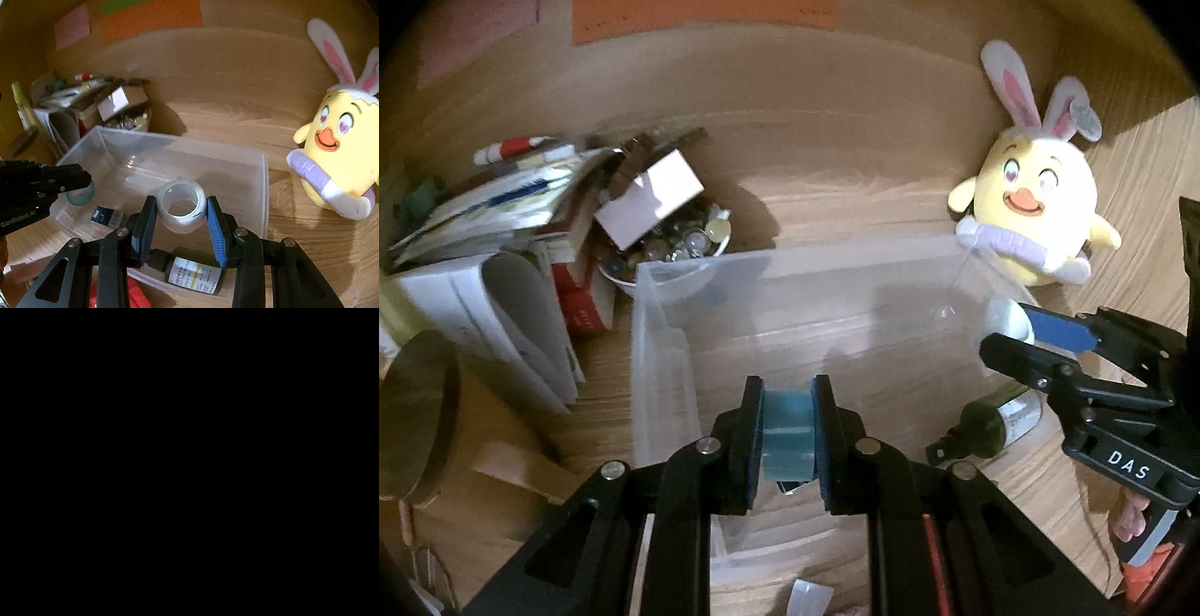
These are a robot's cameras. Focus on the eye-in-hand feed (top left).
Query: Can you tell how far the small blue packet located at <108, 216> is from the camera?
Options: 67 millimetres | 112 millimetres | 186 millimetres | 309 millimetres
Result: 186 millimetres
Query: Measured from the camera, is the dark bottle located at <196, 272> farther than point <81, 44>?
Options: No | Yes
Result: No
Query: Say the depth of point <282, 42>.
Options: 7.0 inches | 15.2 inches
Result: 7.0 inches
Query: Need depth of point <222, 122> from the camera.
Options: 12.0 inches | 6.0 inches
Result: 12.0 inches
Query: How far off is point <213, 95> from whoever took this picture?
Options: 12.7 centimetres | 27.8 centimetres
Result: 27.8 centimetres
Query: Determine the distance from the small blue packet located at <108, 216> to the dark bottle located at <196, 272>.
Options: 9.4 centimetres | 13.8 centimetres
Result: 13.8 centimetres
